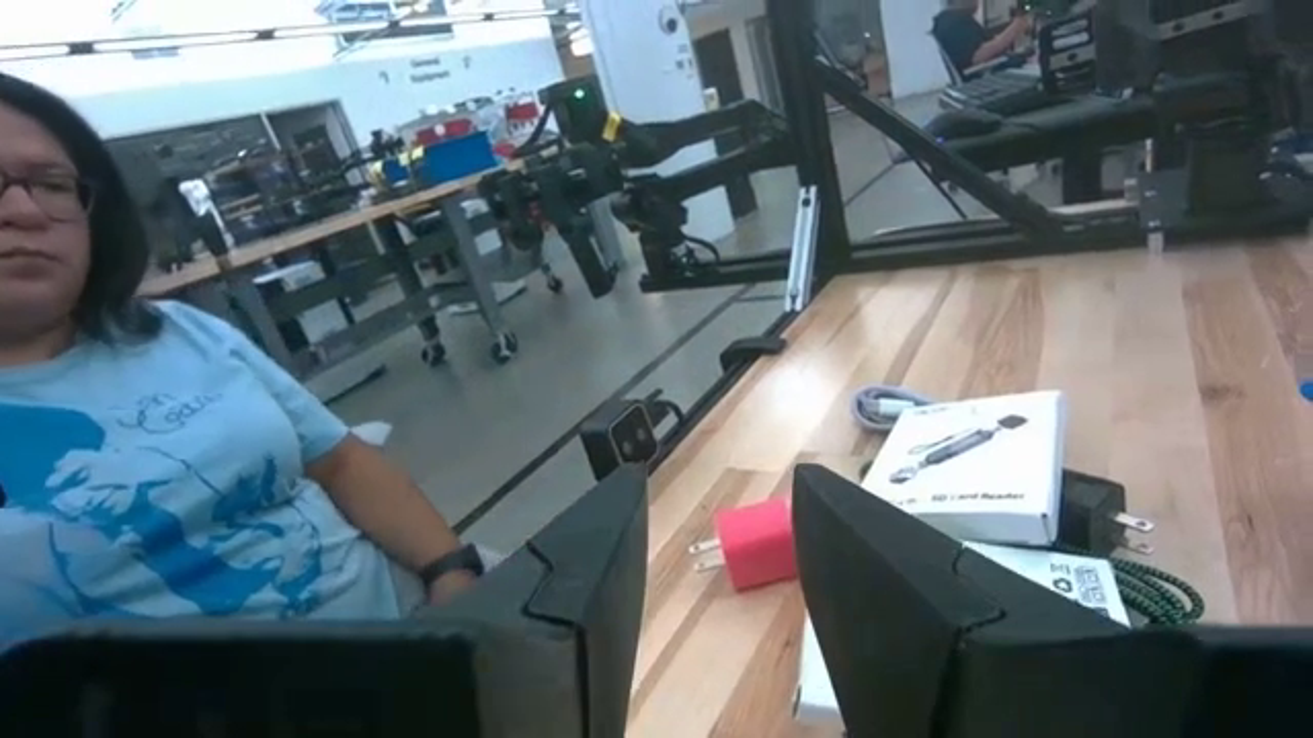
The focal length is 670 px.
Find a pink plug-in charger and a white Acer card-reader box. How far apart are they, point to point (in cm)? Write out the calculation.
Pink plug-in charger: at (753, 529), depth ≈ 34.1 cm
White Acer card-reader box: at (969, 462), depth ≈ 31.9 cm
Difference across the image ≈ 10.7 cm
Depth difference = 34.1 - 31.9 = 2.2 cm
Total distance = √(difference across the image² + depth difference²) = √(10.7² + 2.2²) = 10.9 cm
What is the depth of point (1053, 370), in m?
0.464
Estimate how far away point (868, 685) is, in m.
0.078
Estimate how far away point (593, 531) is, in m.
0.079
